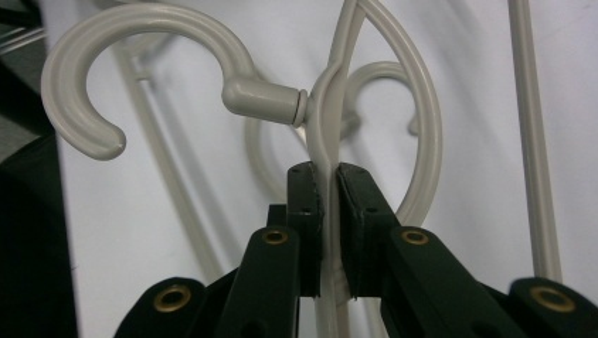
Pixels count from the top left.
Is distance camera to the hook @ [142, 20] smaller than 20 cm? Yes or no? yes
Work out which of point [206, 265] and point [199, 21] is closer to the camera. point [199, 21]
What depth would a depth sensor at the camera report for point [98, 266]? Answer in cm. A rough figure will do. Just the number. 21
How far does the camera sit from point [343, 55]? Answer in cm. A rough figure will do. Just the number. 10
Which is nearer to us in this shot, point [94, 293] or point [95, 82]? point [94, 293]
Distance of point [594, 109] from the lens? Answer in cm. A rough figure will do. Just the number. 19
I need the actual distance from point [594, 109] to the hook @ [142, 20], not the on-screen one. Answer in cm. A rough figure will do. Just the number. 25
